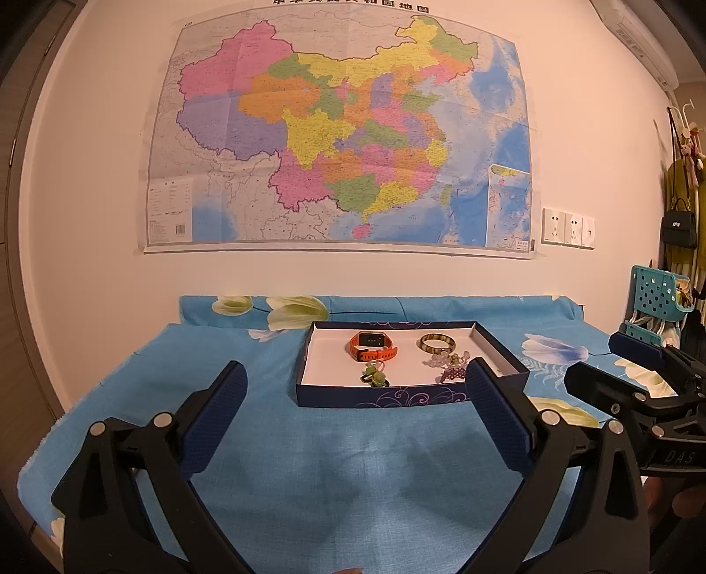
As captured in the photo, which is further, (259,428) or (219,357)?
(219,357)

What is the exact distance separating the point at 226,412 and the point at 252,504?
0.14 m

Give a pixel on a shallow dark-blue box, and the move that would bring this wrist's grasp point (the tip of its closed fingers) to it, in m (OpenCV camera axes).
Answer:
(380, 396), offset (0.028, 0.088, 0.150)

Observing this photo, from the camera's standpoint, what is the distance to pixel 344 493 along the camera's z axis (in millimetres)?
173

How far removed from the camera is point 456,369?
352 millimetres

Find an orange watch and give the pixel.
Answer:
[373, 345]

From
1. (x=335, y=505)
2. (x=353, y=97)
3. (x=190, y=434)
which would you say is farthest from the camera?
(x=353, y=97)

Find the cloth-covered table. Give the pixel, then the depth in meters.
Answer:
[336, 477], 0.190 meters

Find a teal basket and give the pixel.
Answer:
[658,294]

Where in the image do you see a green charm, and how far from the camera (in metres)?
[375,374], 0.331 metres

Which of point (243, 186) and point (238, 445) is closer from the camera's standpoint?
point (238, 445)

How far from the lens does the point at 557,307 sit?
57.5cm

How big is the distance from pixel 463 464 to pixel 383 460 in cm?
7.6

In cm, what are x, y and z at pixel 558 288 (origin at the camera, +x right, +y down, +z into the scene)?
(55.8, 0.9, 59.2)

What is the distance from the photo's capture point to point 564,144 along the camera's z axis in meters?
0.50

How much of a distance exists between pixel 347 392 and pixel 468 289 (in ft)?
1.33

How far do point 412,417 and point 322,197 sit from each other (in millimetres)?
408

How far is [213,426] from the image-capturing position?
73mm

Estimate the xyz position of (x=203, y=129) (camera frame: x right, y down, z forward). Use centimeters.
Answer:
(-32.1, -33.0, 44.0)

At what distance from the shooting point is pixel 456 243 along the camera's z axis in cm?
54.2

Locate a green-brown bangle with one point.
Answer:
[437,343]

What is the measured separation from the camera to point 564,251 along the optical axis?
1.867ft

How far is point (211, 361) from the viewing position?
1.143 feet
